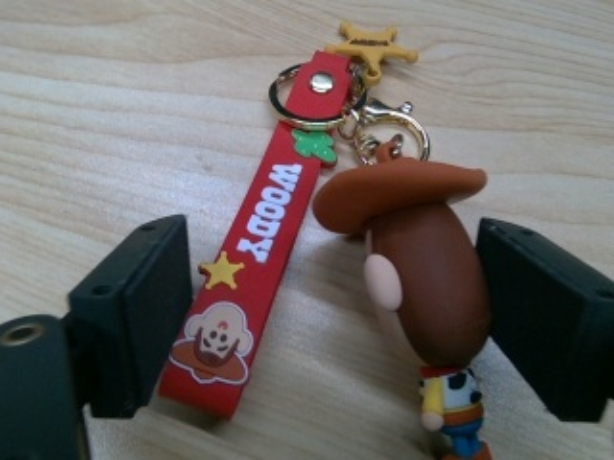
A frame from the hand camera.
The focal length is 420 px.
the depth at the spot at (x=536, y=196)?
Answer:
12.6 centimetres
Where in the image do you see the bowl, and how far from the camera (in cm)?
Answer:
This image doesn't seem to have a bowl in it.
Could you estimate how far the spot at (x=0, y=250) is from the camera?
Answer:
10.5 centimetres
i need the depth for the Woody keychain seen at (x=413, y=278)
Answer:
8.6 centimetres
